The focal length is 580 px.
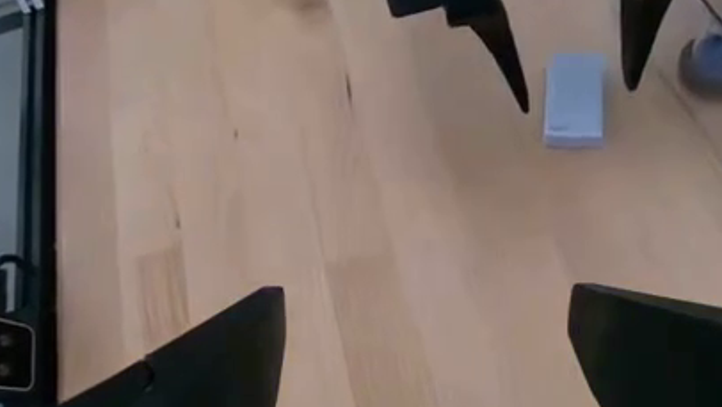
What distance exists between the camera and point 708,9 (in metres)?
0.380

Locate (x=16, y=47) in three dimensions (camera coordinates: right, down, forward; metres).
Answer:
(-0.294, -0.134, 0.504)

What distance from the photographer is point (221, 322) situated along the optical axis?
0.088 m

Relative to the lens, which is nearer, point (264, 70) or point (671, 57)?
point (671, 57)

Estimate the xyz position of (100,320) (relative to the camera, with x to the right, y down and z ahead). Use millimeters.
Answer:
(-174, 78, 389)

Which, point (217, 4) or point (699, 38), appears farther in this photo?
point (217, 4)

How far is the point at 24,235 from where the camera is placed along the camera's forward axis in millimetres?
425

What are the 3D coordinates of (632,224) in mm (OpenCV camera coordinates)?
(163, 13, 340)

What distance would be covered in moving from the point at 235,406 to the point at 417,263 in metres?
0.284

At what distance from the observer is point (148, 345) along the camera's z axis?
14.73 inches

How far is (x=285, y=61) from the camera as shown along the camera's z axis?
441mm

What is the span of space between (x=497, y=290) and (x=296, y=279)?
0.126 metres

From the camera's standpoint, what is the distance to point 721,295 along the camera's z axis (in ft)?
1.032

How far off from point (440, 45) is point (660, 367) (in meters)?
0.368

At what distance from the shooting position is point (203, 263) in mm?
389

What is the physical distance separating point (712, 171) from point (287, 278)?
0.888 ft

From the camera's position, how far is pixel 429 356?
1.097 feet

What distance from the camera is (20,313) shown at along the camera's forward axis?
0.392 meters

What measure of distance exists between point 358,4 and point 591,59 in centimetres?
18.0

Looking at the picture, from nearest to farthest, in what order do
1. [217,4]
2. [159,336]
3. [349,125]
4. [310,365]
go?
[310,365], [159,336], [349,125], [217,4]

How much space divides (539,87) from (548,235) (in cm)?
10.6

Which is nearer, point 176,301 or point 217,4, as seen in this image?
point 176,301

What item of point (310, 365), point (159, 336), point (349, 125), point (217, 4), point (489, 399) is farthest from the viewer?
point (217, 4)
